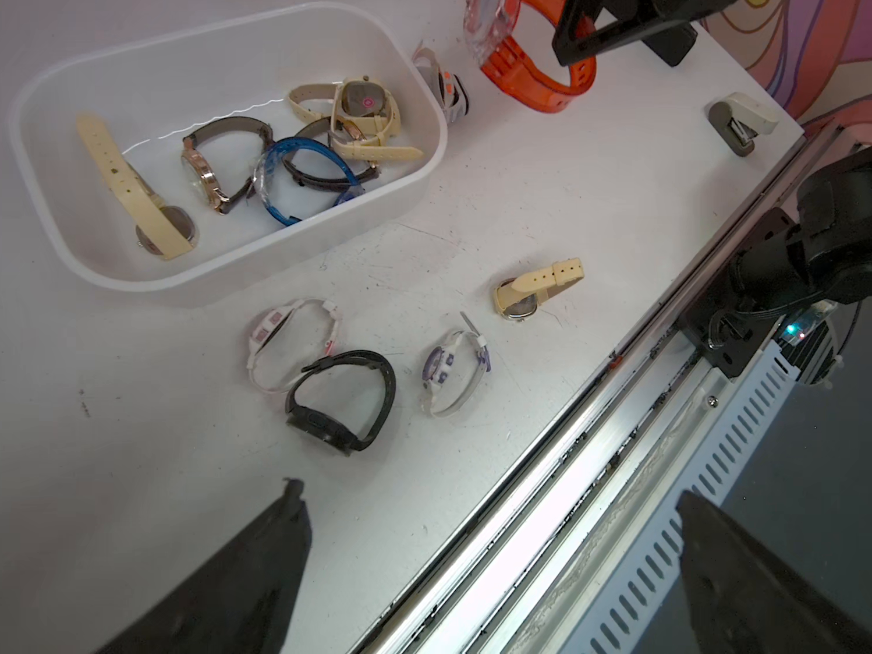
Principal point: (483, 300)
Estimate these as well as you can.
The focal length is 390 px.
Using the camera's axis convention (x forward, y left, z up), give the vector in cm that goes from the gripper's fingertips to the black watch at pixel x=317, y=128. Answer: (21.8, 13.6, 17.8)
